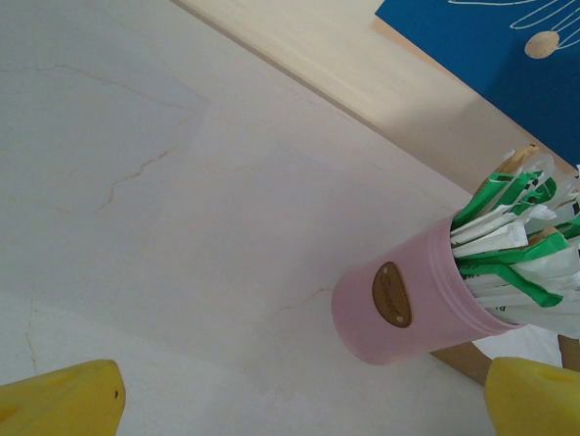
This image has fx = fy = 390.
the small brown oval label side-to-side offset from the gripper axis:
0.077 m right
fingertip advance needed to reach the small brown oval label:
0.203 m
